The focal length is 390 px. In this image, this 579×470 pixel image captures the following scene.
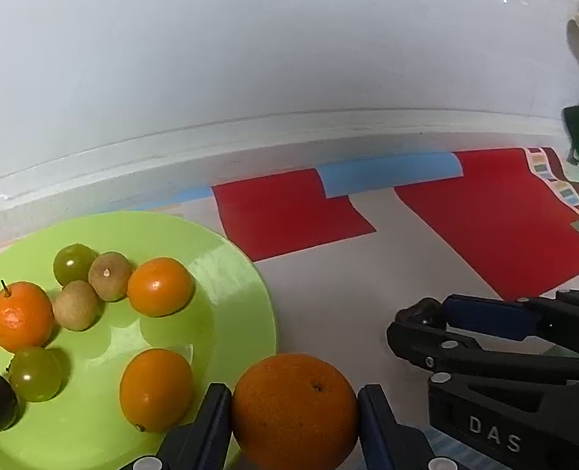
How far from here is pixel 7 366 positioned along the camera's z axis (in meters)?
0.167

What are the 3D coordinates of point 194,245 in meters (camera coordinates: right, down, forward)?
(-0.059, 0.006, 0.236)

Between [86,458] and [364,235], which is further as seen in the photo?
[364,235]

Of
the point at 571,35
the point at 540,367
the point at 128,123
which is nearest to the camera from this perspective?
the point at 540,367

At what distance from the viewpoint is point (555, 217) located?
0.333 metres

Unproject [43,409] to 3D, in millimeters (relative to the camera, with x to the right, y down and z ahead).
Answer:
(-126, 82, 152)

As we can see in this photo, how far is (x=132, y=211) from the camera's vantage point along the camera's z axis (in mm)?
259

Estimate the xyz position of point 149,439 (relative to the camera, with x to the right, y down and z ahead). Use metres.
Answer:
(-0.062, 0.087, 0.144)

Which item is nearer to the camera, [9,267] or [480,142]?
[9,267]

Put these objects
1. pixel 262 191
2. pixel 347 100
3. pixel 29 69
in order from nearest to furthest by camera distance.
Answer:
pixel 29 69
pixel 262 191
pixel 347 100

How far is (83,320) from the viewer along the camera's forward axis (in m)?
0.186

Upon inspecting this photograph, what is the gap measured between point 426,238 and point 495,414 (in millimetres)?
208

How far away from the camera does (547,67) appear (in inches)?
14.91

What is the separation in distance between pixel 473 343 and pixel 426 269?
4.80 inches

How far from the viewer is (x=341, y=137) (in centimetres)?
32.2

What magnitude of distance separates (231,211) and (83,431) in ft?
0.594

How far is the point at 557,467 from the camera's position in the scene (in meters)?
0.068

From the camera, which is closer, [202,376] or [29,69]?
[202,376]

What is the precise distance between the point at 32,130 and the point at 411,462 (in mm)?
290

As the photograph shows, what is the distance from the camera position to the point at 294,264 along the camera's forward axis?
0.252 meters

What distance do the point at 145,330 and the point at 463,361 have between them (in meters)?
0.159

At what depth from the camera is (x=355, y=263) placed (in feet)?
0.840

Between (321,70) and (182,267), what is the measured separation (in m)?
0.193
